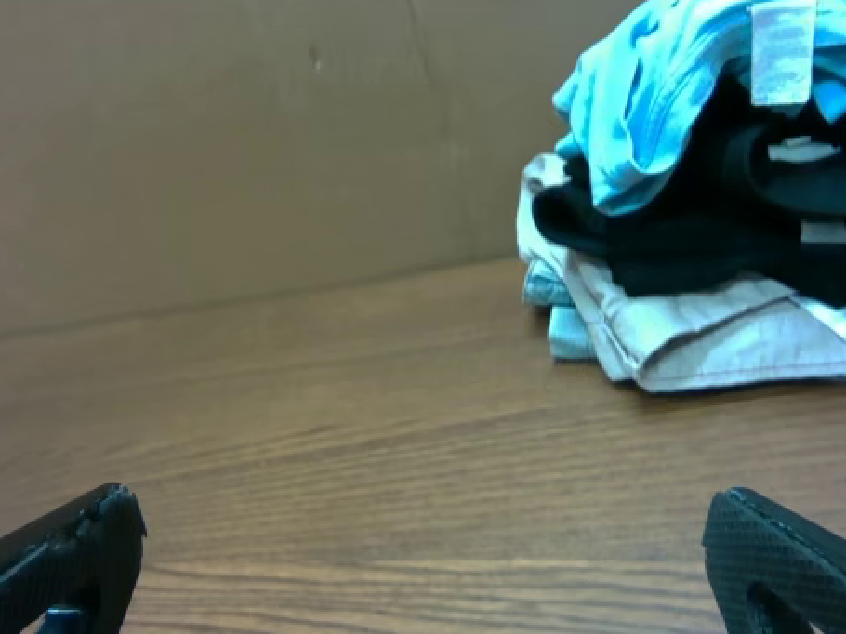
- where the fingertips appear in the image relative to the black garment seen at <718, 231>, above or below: Below.
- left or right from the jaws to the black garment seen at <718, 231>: Right.
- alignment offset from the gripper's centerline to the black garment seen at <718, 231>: 16.4 cm right, then 3.5 cm down.
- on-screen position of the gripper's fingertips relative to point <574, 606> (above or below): Above.
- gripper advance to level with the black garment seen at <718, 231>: 25.1 cm.
